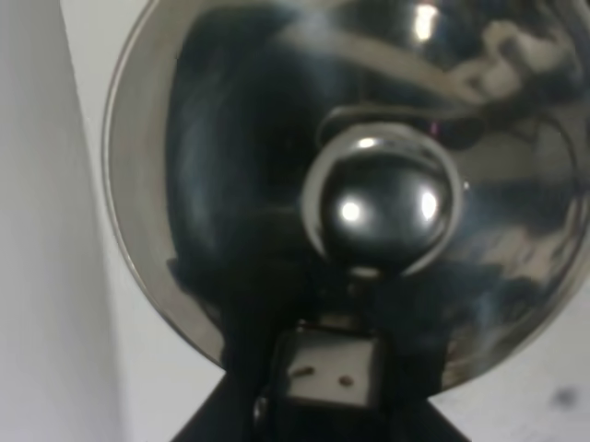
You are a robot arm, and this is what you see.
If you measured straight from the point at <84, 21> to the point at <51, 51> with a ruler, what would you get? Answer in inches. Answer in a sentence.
The straight-line distance between the point at <84, 21> and the point at <51, 51> is 1.4 in.

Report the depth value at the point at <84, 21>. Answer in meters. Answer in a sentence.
Relative to the camera, the point at <84, 21> sits at a depth of 0.301 m.

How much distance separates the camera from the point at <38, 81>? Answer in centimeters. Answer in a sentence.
The point at <38, 81> has a depth from the camera of 33.6 cm.

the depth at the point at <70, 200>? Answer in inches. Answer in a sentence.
The point at <70, 200> is at a depth of 14.6 in.

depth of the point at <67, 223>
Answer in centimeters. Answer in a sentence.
The point at <67, 223> appears at a camera distance of 37.3 cm.

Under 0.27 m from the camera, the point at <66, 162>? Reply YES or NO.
NO

